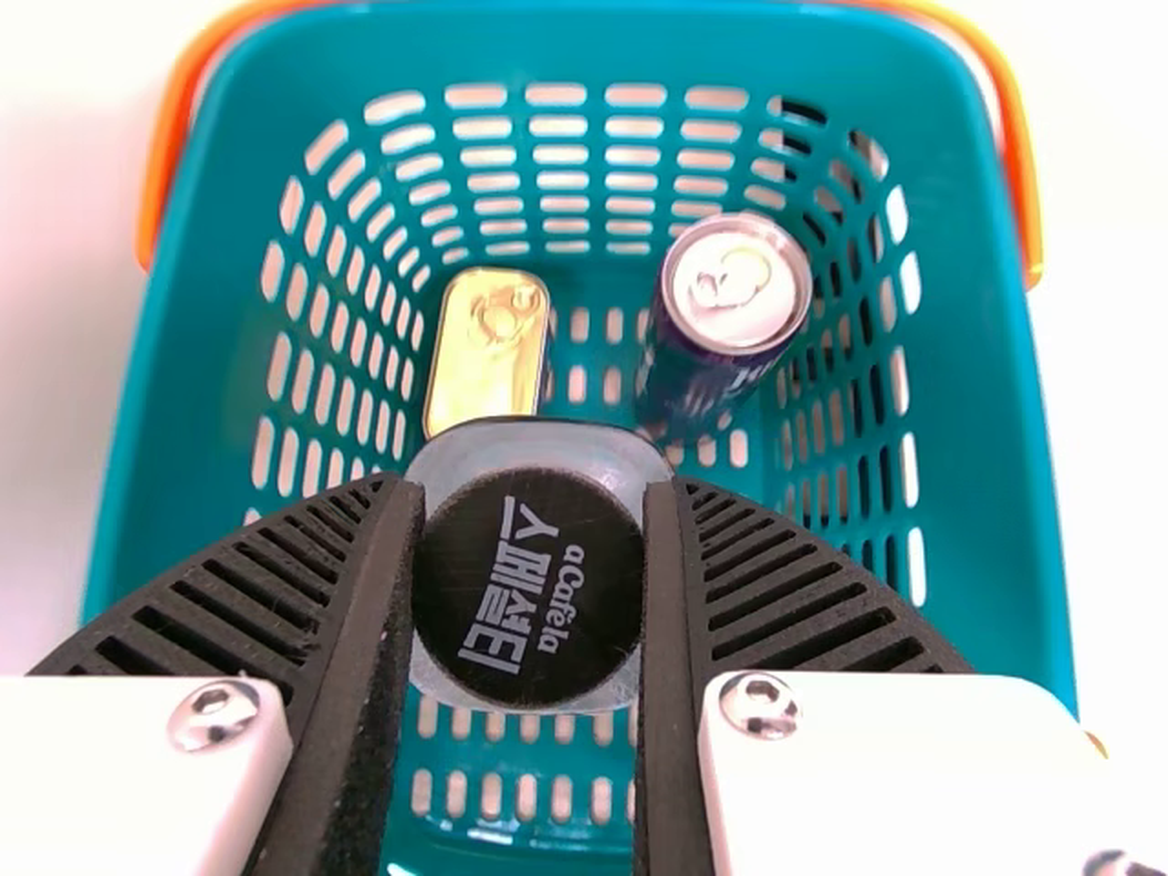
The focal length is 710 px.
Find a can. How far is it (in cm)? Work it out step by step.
Pixel: (732, 296)
Edge pixels: (656, 290), (769, 370)
Size in the image = sqrt((769 - 656)^2 + (370 - 290)^2) = 138 px
True size ≈ 5.3 cm
Distance = focal length * true size / size in the image = 710 * 5.3 / 138 = 27.3 cm
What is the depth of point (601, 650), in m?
0.110
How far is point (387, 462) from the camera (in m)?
0.367
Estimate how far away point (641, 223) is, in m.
0.385
